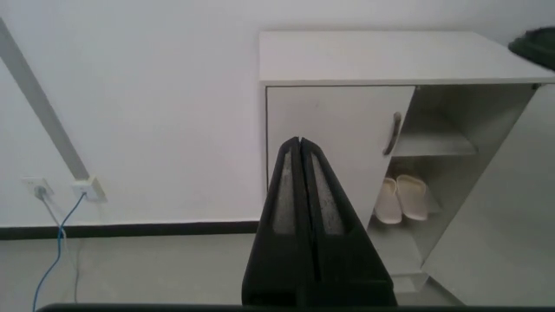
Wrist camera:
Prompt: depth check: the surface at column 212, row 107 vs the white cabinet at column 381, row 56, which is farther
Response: the surface at column 212, row 107

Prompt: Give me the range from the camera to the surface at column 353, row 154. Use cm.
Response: ~50.8 cm

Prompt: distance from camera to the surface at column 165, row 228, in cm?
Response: ~102.9 cm

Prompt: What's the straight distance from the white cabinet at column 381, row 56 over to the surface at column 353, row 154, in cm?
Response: ~17.4 cm

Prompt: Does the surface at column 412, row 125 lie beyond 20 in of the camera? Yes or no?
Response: yes

